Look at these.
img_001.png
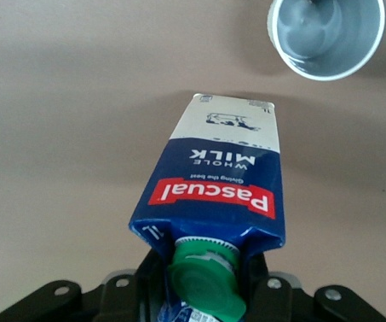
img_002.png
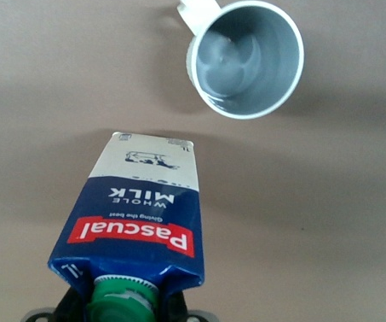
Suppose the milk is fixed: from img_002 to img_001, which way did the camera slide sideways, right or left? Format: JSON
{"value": "left"}
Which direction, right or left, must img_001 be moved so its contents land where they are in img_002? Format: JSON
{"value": "left"}
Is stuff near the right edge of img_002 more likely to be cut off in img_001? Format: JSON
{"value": "yes"}
